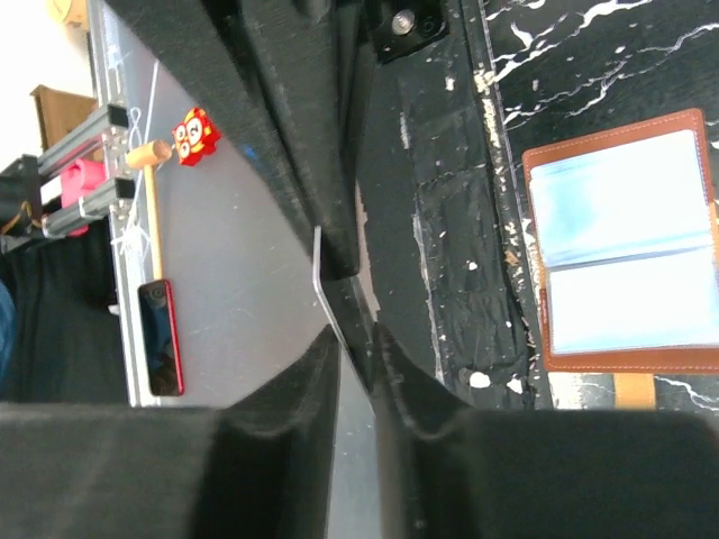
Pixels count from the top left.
Input: How far is it from the surface at (563, 81) over to the surface at (467, 37)?
[a] 0.022 meters [b] 0.087 meters [c] 0.035 meters [d] 0.055 meters
Output: [b] 0.087 meters
Input: How far is it from the surface at (90, 320) over to the surface at (354, 478)?
[a] 1.296 meters [b] 0.644 meters [c] 0.913 meters [d] 0.453 meters
Output: [b] 0.644 meters
Input: How far is it from the surface at (44, 97) over to the surface at (76, 92)?
[a] 0.220 meters [b] 0.126 meters [c] 0.073 meters
Output: [a] 0.220 meters
Input: Quick one: the surface at (467, 37) nearer the lens than the surface at (44, 97)?
[a] Yes [b] No
Output: [a] Yes
Input: Between the surface at (90, 320) and the surface at (684, 347), what's closest to the camera?
[a] the surface at (90, 320) [b] the surface at (684, 347)
Output: [b] the surface at (684, 347)
